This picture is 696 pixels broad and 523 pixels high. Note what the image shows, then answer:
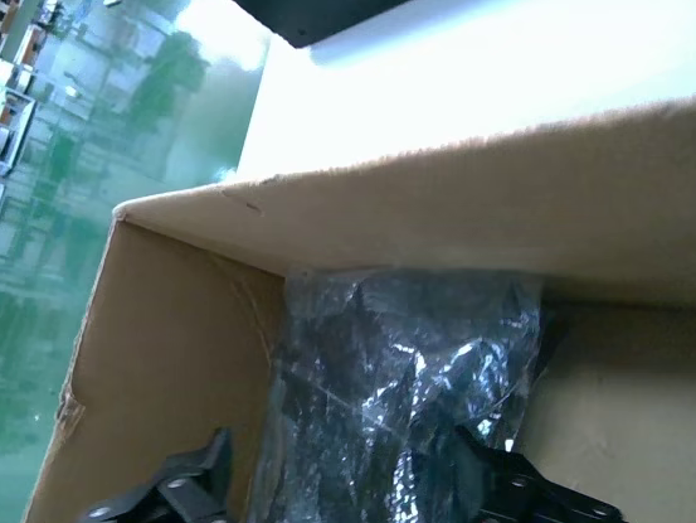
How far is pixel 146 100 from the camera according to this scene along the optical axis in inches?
122.73

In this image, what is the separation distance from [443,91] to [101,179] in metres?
3.451

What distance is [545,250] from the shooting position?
0.179m

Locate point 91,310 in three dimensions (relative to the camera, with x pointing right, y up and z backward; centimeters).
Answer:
(-13.6, -2.6, -25.5)

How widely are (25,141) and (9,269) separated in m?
1.894

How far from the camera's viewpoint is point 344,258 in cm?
25.6

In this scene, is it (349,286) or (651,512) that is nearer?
(651,512)

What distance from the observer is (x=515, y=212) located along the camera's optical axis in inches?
5.98

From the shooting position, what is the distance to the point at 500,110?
0.310 meters

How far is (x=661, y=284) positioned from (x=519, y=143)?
4.54 inches

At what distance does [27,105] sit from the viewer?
5.508m

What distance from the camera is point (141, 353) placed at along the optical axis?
275mm

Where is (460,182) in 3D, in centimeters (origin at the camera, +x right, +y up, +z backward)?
(3.1, 2.2, -13.9)

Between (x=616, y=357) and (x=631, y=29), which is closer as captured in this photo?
(x=616, y=357)

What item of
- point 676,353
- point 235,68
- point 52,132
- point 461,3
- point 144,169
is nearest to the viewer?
point 676,353

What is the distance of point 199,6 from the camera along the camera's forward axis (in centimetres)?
299.4

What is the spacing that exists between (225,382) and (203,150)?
7.329 ft

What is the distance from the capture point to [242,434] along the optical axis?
1.070 feet

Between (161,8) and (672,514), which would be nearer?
(672,514)

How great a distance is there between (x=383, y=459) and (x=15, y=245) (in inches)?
206.75

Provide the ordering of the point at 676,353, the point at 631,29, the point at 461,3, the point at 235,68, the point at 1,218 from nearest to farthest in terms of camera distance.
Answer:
1. the point at 676,353
2. the point at 631,29
3. the point at 461,3
4. the point at 235,68
5. the point at 1,218

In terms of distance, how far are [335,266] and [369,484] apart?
113 millimetres

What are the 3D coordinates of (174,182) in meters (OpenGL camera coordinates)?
(-0.892, 0.407, -2.487)
